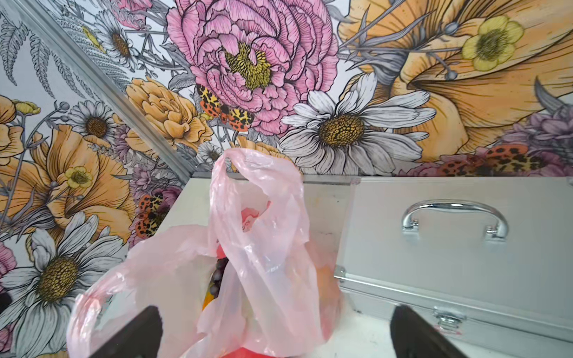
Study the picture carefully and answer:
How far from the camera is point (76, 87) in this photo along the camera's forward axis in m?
0.623

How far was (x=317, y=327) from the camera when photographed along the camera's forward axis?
1.098 ft

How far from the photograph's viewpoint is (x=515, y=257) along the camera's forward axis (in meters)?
0.251

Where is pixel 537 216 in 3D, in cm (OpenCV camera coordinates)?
(26.8, 3.7, 26.6)

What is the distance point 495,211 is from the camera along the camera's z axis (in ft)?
0.825

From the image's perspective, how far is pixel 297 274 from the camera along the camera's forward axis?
297 mm

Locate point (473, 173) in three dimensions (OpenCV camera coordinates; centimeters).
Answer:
(37.1, -1.0, 49.0)

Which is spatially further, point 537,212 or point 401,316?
point 537,212

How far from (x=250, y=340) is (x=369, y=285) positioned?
22.5cm

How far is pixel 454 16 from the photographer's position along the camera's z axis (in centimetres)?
31.8

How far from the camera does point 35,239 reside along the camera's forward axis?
55.3cm

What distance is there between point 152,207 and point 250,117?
50.8cm

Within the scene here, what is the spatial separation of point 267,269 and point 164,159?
72.1cm

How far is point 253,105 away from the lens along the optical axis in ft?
1.808

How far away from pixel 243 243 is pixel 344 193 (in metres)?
0.336

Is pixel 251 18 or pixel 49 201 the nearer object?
pixel 251 18

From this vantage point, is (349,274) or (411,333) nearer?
(411,333)
